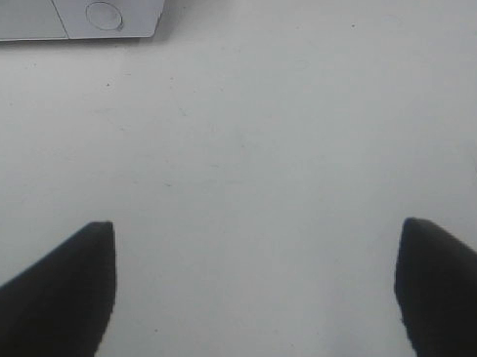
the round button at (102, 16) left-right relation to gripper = Left.
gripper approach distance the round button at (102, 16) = 41.1 cm.
